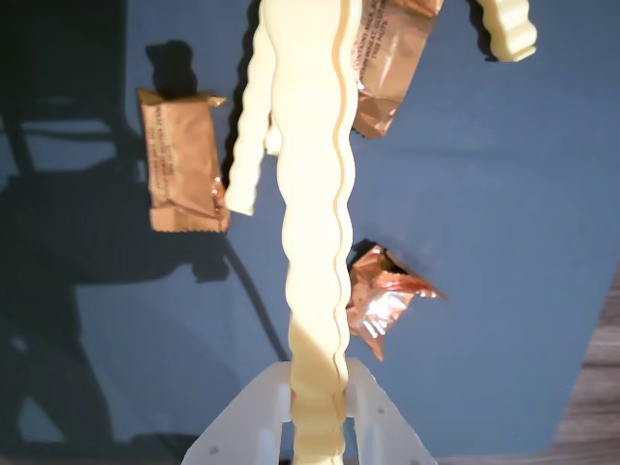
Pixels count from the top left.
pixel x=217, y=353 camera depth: 20.1 centimetres.
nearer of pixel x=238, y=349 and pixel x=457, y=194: Pixel x=457, y=194.
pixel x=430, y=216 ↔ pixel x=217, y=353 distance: 14.0 centimetres.
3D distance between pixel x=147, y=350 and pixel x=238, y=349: 5.3 centimetres.
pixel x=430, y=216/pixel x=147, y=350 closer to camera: Pixel x=430, y=216.
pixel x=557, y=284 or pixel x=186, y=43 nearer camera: Pixel x=186, y=43.
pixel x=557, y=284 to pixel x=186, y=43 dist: 21.6 centimetres.
